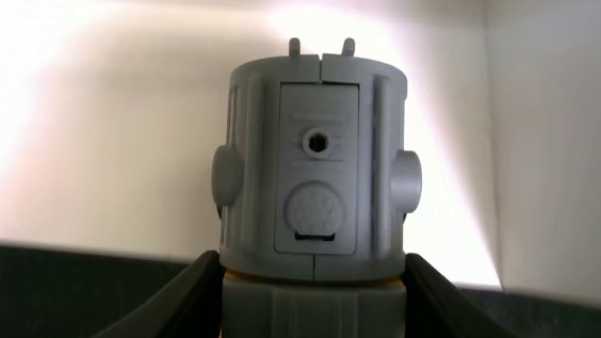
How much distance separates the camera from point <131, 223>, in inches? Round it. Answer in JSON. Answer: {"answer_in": 6}
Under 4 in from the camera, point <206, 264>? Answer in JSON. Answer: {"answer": true}
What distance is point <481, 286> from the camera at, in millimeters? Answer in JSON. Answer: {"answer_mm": 154}
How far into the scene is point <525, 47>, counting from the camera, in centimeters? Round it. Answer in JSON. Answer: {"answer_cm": 16}
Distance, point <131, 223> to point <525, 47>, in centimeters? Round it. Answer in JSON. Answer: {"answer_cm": 20}
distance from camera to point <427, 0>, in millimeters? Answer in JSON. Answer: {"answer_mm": 193}
